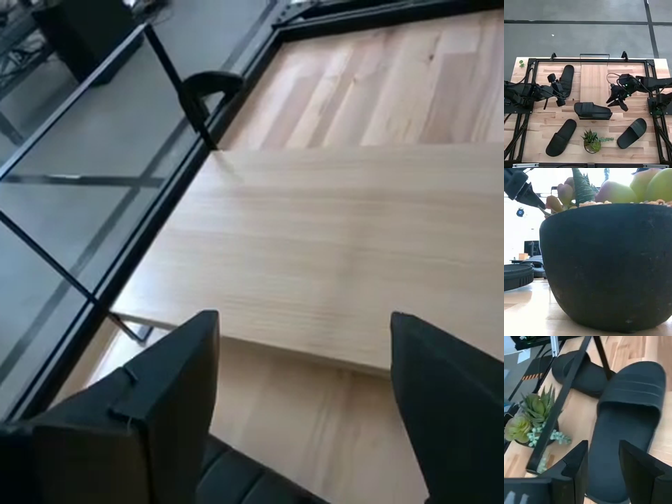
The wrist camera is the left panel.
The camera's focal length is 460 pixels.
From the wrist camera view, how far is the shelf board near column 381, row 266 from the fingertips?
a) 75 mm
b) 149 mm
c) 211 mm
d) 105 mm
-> c
